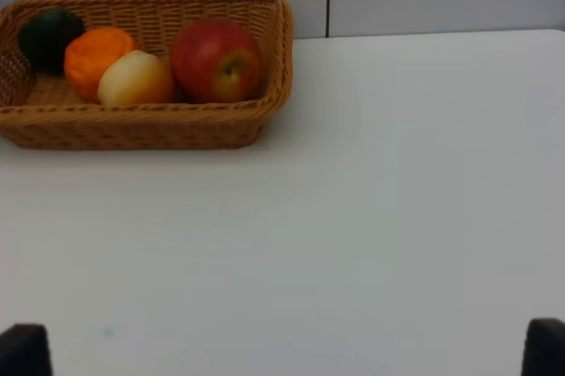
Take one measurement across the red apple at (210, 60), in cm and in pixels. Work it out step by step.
True size: about 8.4 cm
Edges: (171, 60), (262, 60)
Size in pixels = 262 - 171 = 91 px
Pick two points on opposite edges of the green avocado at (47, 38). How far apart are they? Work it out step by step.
True size: about 6.8 cm
Edges: (32, 67), (64, 9)
Size in pixels = sqrt((64 - 32)^2 + (67 - 9)^2) = 66 px
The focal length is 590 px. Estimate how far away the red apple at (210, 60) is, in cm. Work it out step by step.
Distance from the camera = focal length * true size / size in pixels = 590 * 8.4 / 91 = 54.5 cm
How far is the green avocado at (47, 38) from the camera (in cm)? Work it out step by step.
Distance from the camera = focal length * true size / size in pixels = 590 * 6.8 / 66 = 60.8 cm
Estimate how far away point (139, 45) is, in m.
0.630
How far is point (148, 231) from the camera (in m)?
0.496
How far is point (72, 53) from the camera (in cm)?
55.1
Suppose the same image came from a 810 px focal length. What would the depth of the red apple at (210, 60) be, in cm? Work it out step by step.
Distance from the camera = focal length * true size / size in pixels = 810 * 8.4 / 91 = 74.8 cm
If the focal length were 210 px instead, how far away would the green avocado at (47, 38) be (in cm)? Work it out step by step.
Distance from the camera = focal length * true size / size in pixels = 210 * 6.8 / 66 = 21.6 cm
